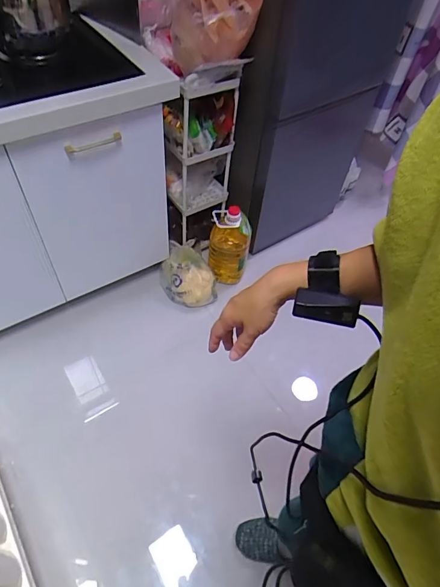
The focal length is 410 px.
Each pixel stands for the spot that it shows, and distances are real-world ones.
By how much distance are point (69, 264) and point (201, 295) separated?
49.0 centimetres

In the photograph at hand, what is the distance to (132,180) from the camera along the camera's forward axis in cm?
131.5

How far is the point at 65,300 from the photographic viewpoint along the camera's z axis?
1548 mm

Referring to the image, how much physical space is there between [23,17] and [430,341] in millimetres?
1192

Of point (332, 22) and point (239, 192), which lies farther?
point (239, 192)

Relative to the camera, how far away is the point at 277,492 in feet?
3.842

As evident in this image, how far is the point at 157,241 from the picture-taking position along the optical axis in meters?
1.659

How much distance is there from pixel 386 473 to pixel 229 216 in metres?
1.214

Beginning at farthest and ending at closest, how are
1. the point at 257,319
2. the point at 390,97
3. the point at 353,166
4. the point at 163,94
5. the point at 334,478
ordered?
the point at 353,166 → the point at 390,97 → the point at 163,94 → the point at 257,319 → the point at 334,478

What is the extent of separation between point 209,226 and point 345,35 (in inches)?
31.56

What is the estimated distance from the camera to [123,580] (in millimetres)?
1053

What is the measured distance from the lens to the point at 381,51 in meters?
1.425

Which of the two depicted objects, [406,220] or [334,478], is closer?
[406,220]

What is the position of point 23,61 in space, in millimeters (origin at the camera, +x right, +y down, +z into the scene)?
(-496, -586, 1027)

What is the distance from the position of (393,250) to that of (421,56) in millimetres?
1599

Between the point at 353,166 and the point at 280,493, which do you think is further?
the point at 353,166

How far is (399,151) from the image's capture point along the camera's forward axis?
170.2 centimetres

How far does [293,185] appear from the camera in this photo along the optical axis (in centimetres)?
159.9

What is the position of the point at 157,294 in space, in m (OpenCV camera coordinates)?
(-0.243, 0.003, 1.566)

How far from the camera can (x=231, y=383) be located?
1.527 metres

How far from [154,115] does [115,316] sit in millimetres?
733

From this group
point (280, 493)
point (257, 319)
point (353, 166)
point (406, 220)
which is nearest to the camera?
point (406, 220)

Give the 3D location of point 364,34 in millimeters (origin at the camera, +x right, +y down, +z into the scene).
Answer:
(477, -853, 1338)
